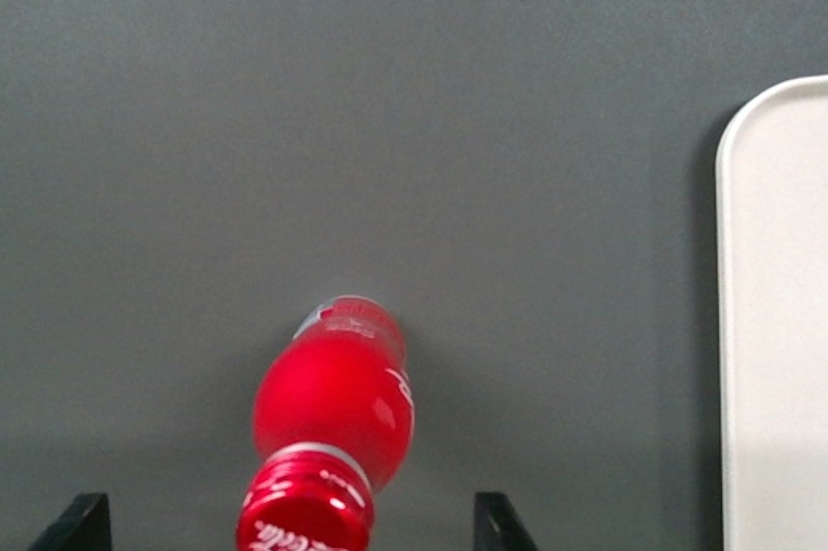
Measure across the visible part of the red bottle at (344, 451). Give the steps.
Actual size ≈ 4.3 cm
Edge pixels: (254, 439), (400, 459)
Apparent size = sqrt((400 - 254)^2 + (459 - 439)^2) = 147 px
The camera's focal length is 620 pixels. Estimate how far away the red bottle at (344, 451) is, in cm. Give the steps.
Depth = focal length * actual size / apparent size = 620 * 4.3 / 147 = 18.1 cm
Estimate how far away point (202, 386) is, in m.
0.311
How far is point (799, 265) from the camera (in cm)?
28.4
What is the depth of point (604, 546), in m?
0.307
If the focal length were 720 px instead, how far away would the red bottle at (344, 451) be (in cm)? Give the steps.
Depth = focal length * actual size / apparent size = 720 * 4.3 / 147 = 21.1 cm
